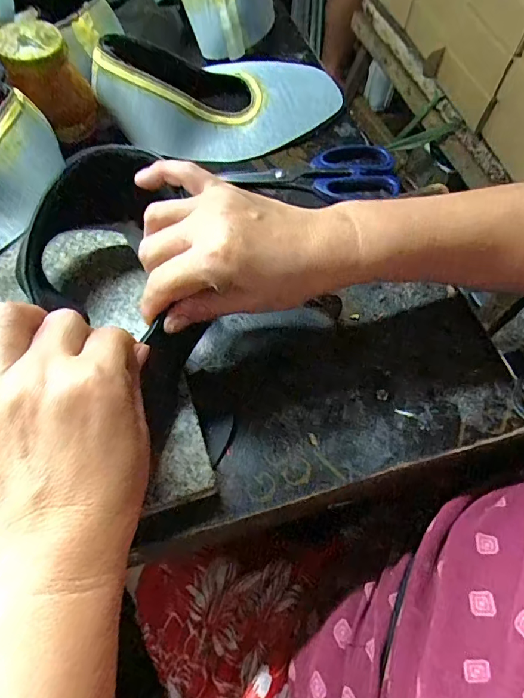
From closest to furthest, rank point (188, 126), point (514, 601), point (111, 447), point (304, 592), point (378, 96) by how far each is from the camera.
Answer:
1. point (111, 447)
2. point (514, 601)
3. point (304, 592)
4. point (188, 126)
5. point (378, 96)

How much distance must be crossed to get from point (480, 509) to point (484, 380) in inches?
3.54

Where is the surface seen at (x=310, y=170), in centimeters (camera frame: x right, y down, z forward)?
(4.6, -17.1, 41.9)

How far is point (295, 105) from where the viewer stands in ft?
1.514

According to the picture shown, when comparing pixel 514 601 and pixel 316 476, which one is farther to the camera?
pixel 316 476

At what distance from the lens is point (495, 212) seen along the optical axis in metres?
0.269

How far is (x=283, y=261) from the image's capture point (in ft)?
0.788

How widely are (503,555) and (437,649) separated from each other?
2.60 inches

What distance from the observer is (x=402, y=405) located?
309 millimetres

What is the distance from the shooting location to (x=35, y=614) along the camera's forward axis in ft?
0.520

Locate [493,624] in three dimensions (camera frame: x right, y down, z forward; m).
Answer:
(0.121, 0.145, 0.230)

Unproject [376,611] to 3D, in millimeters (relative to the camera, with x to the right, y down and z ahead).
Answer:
(79, 182, 304)

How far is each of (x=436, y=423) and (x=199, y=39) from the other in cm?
51.3

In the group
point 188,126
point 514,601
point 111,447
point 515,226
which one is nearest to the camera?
point 111,447

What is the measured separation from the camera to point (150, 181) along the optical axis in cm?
27.7

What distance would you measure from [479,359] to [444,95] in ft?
2.945

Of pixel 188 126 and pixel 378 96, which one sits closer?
pixel 188 126

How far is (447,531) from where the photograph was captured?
11.60 inches

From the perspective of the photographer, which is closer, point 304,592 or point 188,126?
point 304,592

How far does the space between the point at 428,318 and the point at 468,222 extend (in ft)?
0.317

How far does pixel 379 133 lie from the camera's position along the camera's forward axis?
130.9 cm

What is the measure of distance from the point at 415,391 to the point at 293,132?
0.299 metres

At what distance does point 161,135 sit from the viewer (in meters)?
0.422
